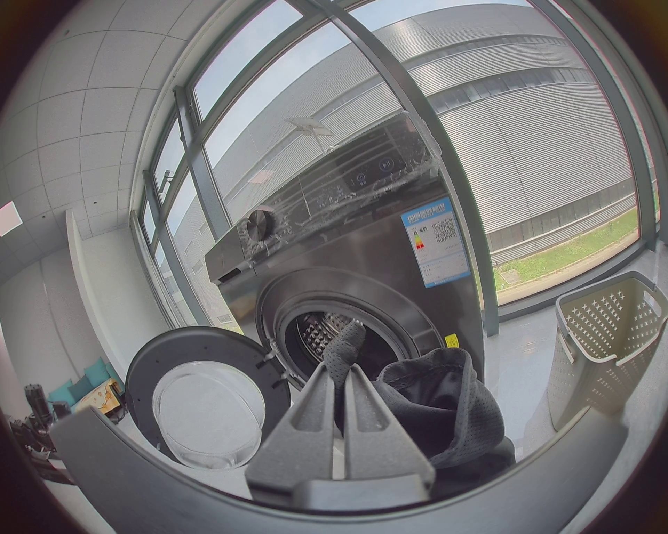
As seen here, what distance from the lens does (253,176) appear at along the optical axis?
113.6 cm

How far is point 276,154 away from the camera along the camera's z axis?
3.319 ft

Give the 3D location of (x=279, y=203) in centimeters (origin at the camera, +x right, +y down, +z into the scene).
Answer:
(-9.4, -10.9, 29.3)

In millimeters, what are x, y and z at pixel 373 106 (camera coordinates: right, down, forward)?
(198, -811, 715)

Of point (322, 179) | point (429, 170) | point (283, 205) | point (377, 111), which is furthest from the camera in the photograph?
point (377, 111)

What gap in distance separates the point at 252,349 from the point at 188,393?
20.0 centimetres

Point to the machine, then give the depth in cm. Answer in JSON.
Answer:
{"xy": [348, 278], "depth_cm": 29.2}

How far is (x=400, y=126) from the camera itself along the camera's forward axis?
186mm

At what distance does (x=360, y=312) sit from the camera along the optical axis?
1.005 ft

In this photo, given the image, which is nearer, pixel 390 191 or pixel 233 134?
pixel 390 191

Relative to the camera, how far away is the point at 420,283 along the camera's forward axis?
0.243 metres

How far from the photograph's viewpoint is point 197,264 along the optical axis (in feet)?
5.953

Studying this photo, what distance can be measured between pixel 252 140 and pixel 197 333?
1.286m

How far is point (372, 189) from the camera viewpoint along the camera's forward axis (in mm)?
219

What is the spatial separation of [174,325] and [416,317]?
3.760 metres

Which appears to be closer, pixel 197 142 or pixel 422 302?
pixel 422 302

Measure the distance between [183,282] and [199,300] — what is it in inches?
13.04

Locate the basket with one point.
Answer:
(608, 341)

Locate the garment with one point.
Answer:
(446, 411)

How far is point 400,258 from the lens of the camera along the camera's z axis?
0.243 metres
